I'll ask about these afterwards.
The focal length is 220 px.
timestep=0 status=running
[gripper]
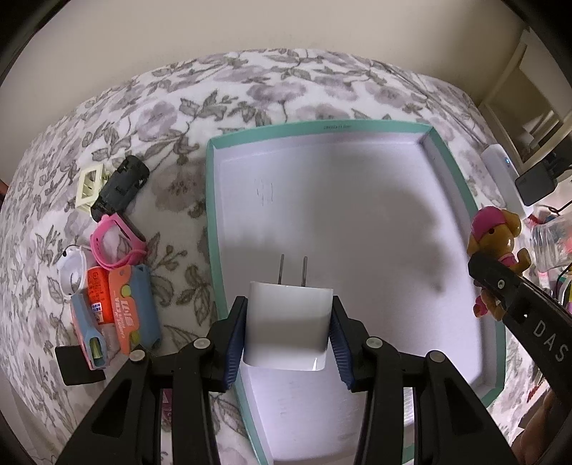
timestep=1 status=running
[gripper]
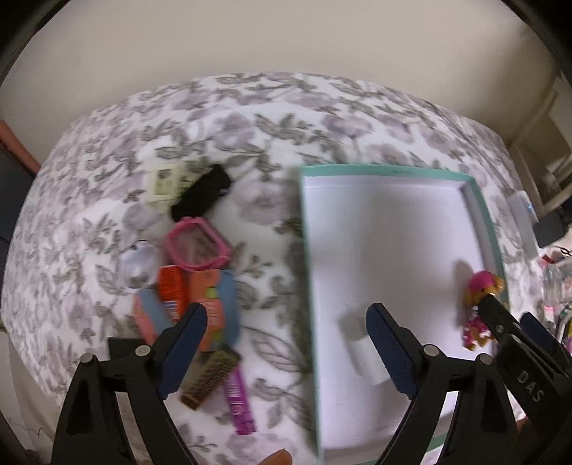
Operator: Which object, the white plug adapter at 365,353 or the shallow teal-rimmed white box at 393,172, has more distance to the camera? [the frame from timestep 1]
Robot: shallow teal-rimmed white box
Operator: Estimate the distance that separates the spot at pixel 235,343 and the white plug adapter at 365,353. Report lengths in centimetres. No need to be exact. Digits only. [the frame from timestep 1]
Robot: 11
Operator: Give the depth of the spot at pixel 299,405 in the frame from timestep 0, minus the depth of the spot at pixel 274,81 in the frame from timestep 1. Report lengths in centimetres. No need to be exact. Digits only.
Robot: -17
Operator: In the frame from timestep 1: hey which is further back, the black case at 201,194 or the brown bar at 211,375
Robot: black case
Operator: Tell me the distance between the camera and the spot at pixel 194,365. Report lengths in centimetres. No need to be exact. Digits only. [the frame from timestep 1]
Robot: 17
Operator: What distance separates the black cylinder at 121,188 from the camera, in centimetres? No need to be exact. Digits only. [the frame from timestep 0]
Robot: 16
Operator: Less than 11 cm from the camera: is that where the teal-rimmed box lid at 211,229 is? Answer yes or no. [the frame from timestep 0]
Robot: no
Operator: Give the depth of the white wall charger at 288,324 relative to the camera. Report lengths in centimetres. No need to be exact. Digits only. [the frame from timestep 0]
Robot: 9
